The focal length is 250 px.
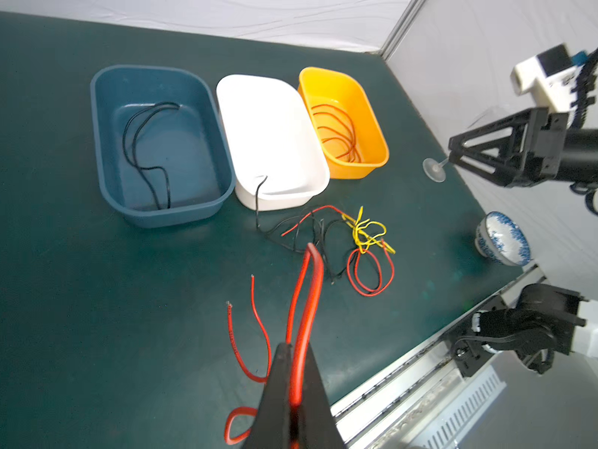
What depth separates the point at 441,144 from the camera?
0.736 metres

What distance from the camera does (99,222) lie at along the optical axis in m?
0.330

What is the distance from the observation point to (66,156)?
0.345 metres

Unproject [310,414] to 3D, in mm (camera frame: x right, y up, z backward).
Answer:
(3, -44, -64)

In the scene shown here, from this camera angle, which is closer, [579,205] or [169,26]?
[169,26]

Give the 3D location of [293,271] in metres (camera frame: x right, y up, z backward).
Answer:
(-0.010, -0.069, -0.408)

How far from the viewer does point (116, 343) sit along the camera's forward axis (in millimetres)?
290

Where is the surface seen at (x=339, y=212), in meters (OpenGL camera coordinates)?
(0.078, 0.023, -0.490)

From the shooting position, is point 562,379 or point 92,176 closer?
point 92,176

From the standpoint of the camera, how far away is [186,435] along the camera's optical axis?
0.283 m

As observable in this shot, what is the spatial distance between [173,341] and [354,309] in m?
0.269

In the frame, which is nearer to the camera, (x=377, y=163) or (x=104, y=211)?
(x=104, y=211)

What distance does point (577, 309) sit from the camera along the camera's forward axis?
37.0cm

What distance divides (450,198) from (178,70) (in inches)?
25.45

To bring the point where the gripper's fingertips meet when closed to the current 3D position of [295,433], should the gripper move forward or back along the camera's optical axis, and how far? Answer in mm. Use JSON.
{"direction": "back", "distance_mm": 31}

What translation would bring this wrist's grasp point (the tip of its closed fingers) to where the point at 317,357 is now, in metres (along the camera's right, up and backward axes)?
(0.030, -0.131, -0.274)

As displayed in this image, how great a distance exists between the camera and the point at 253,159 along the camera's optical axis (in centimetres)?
46.4

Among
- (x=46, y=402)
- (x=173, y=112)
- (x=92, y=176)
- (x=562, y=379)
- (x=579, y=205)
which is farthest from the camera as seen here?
(x=579, y=205)

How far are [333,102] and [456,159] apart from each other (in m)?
0.327

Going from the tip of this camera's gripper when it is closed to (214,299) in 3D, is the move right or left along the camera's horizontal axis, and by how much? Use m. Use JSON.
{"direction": "left", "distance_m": 0.113}

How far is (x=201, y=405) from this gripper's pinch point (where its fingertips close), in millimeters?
276

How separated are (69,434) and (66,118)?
0.389 meters

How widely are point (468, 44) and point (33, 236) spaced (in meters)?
0.972

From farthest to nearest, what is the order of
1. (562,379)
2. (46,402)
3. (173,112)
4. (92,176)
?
(562,379)
(173,112)
(92,176)
(46,402)

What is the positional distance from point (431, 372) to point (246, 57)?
0.703 m

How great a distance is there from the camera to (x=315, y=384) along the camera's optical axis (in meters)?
0.074

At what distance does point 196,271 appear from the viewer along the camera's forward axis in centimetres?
35.3
